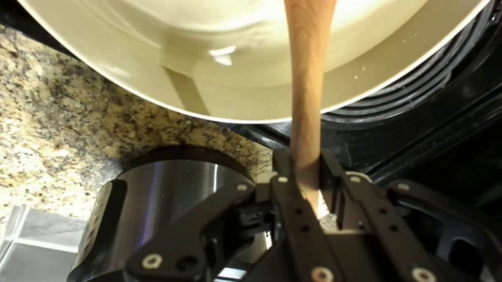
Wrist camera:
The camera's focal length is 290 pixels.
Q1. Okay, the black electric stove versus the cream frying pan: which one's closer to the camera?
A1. the cream frying pan

